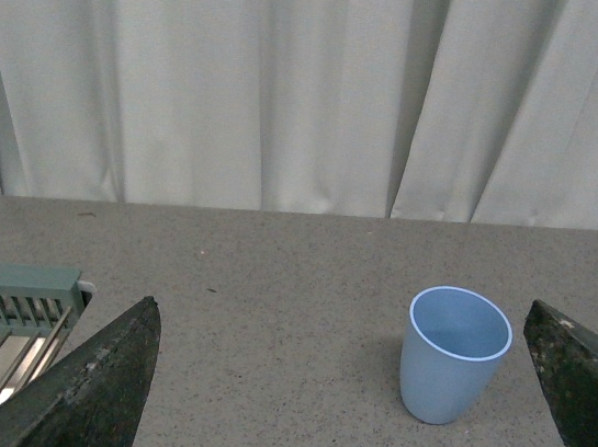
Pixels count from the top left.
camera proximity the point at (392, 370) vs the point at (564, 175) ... the point at (392, 370)
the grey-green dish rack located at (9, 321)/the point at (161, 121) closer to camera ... the grey-green dish rack located at (9, 321)
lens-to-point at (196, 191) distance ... 655 millimeters
